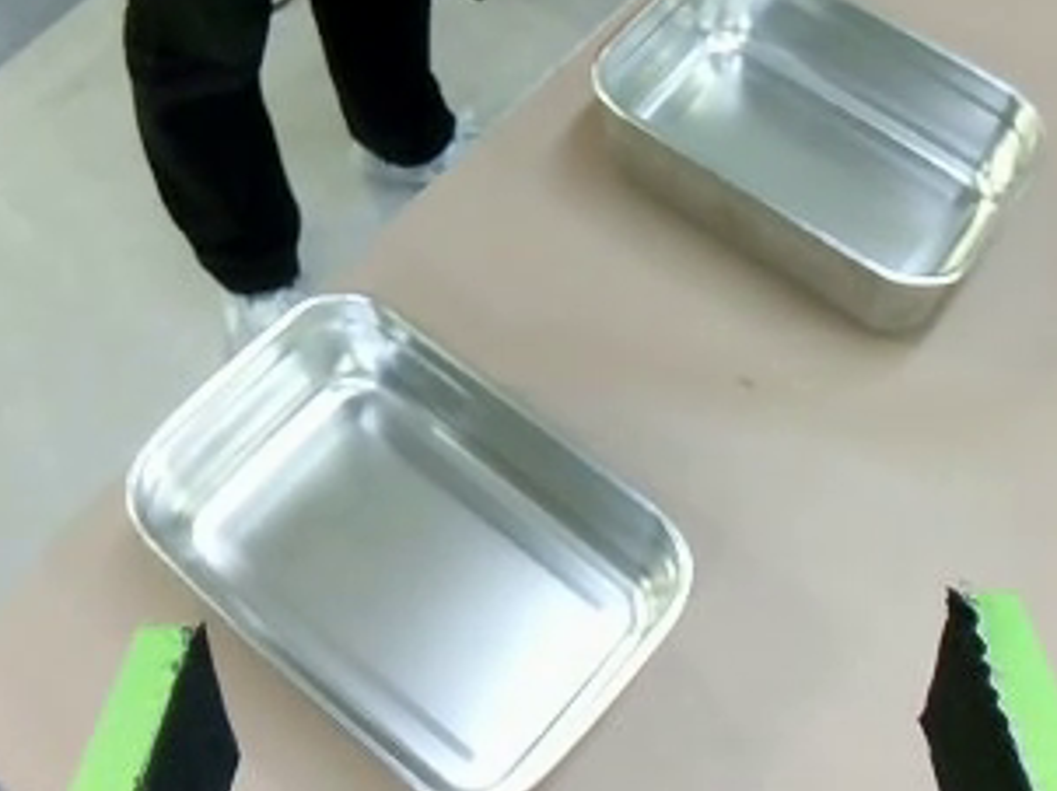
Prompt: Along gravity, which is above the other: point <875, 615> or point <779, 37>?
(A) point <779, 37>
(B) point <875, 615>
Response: A

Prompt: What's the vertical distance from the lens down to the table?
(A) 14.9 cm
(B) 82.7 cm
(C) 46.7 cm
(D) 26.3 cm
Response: C

